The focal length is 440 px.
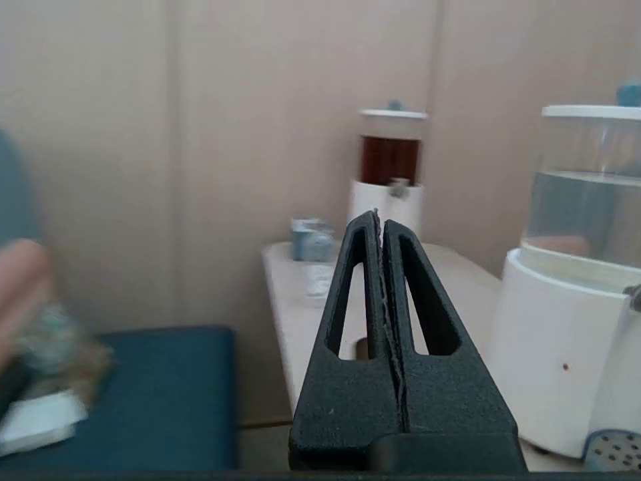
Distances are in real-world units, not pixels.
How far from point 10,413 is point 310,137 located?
1.067 m

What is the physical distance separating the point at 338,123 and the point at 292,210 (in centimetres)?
32.5

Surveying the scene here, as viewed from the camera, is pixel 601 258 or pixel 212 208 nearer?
pixel 601 258

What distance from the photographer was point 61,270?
4.447 feet

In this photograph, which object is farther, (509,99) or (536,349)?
(509,99)

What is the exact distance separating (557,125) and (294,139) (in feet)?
3.188

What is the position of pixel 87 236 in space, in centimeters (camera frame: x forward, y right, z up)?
(134.5, -70.5, 1.1)

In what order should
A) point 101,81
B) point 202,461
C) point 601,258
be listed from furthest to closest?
point 101,81
point 202,461
point 601,258

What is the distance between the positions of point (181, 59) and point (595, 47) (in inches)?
57.32

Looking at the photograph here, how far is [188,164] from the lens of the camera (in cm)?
135.9

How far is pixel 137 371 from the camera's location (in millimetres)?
1213

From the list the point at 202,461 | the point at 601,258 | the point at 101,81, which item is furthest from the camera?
the point at 101,81

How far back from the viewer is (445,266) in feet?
4.340

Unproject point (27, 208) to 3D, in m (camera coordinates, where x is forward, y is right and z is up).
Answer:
(1.187, -0.778, 0.084)

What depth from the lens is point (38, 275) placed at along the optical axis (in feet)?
3.710

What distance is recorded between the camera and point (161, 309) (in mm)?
1471

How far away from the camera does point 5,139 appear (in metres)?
1.108

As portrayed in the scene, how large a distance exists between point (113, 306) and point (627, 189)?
141.5 cm

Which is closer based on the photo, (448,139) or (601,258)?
(601,258)

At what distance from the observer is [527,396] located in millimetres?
565

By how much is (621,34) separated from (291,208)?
54.56 inches

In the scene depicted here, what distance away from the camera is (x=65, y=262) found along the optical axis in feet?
4.435

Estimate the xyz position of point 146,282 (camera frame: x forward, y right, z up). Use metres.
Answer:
(1.433, -0.562, -0.138)
